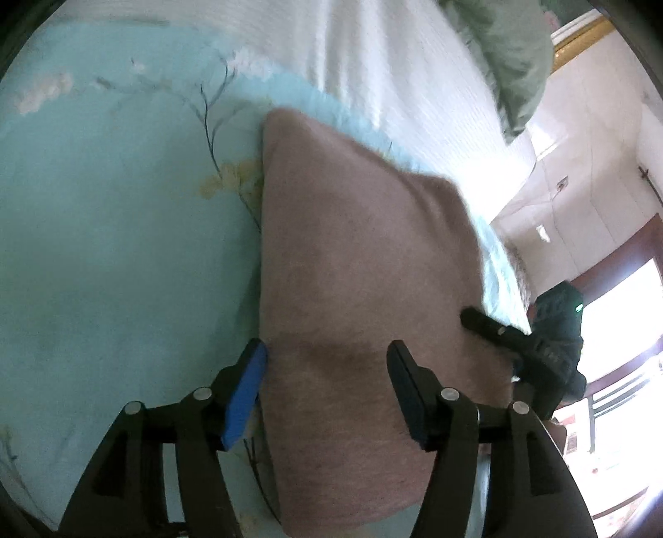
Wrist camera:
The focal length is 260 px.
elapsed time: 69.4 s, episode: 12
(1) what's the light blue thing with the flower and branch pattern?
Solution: a floral bed cover or sheet
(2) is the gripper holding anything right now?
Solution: no, its jaws look empty
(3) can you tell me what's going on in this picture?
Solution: a folded brownish-pink cloth item lies on a light blue floral bed cover, with black gripper jaws in front and another black robot arm reaching in from the right.
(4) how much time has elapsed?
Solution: 69.4 s have elapsed.
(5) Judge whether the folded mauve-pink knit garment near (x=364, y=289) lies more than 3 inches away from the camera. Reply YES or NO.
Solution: YES
